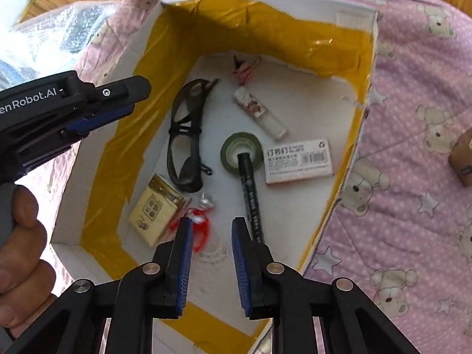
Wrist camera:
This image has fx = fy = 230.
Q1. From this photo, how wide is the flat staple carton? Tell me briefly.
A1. Looks like 37 mm.

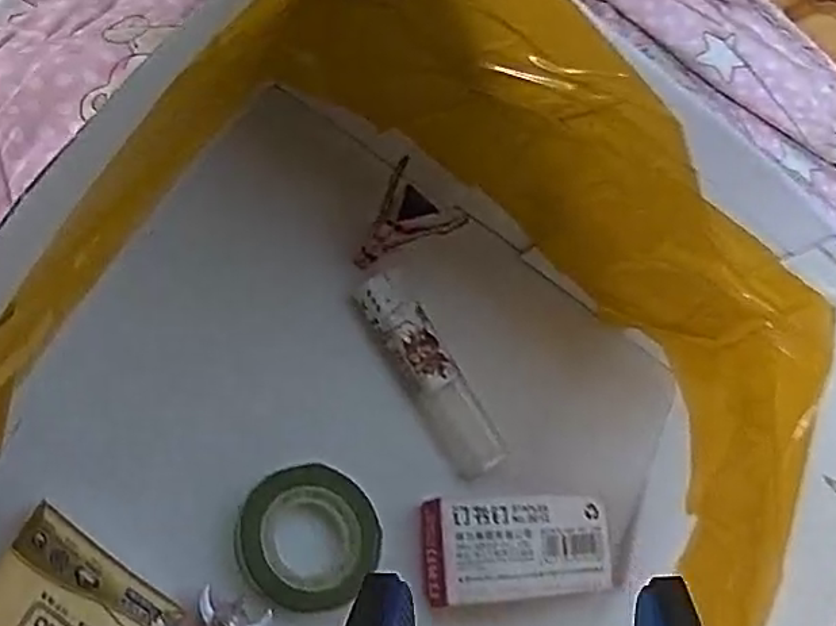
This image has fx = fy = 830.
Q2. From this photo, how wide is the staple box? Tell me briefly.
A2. Looks like 36 mm.

